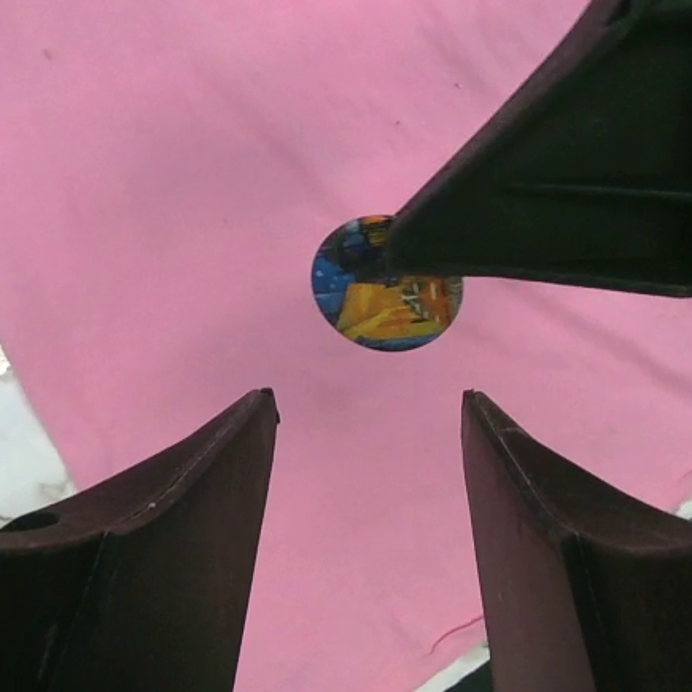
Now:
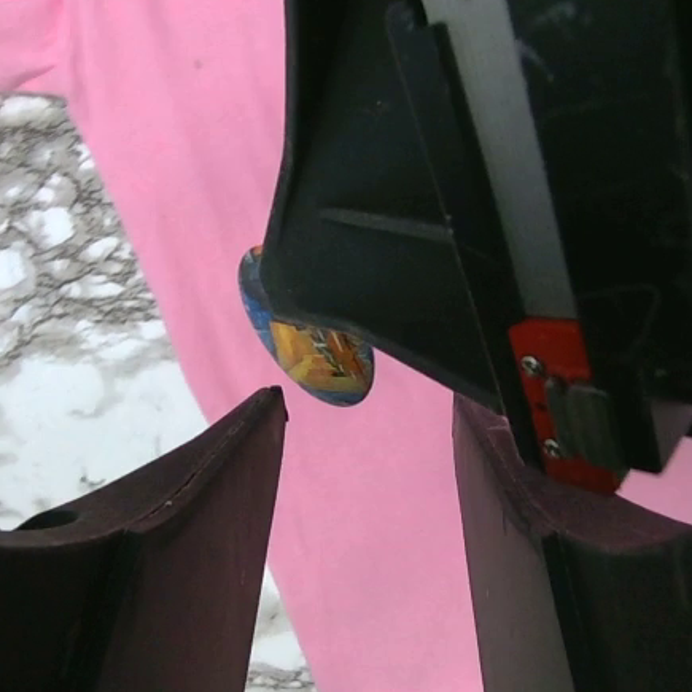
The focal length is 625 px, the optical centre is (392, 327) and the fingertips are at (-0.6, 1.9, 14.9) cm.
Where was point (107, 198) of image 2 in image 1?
out of view
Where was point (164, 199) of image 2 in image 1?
[2, 194]
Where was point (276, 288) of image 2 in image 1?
[408, 250]
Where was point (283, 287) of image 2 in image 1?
[420, 248]
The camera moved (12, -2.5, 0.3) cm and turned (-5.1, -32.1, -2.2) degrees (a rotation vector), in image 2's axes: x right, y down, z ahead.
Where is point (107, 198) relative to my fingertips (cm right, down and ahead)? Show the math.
Same point in image 1: out of view, so can't triangulate
Estimated depth ≈ 34.2 cm
Right of the camera = (x − centre x) × depth ÷ focal length = (107 − 392) × 34.2 ÷ 625 = -15.6 cm
Down from the camera = (y − centre y) × depth ÷ focal length = (198 − 327) × 34.2 ÷ 625 = -7.1 cm
From the fingertips = (right, down, depth) − fingertips = (-15.6, -7.1, 34.2) − (-0.6, 1.9, 14.9) = (-15.0, -9.0, 19.3) cm
Is that point where the fingertips would close? no
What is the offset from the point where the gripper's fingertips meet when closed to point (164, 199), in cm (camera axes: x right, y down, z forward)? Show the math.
Same point in image 1: (2, 194)
Lens distortion: small
With the camera's turn undone = (2, 194) rotated by (5.1, 32.1, 2.2) degrees = (396, 152)
Shift in x = 396 − 164 = 232 px
Pixels from centre = 396 − 392 = 4 px
Depth = (focal length × move right − pixels from centre × move ahead) ÷ shift = (625 × 12 − 4 × 0.3) ÷ 232 = (7500 − 1.2) ÷ 232 = 7498.8 ÷ 232 = 32.3 cm
Right of the camera = (x − centre x) × depth ÷ focal length = (164 − 392) × 32.3 ÷ 625 = -11.8 cm
Down from the camera = (y − centre y) × depth ÷ focal length = (199 − 327) × 32.3 ÷ 625 = -6.6 cm
From the fingertips = (right, down, depth) − fingertips = (-11.8, -6.6, 32.3) − (-0.6, 1.9, 14.9) = (-11.2, -8.5, 17.4) cm
Is that point where the fingertips would close? no
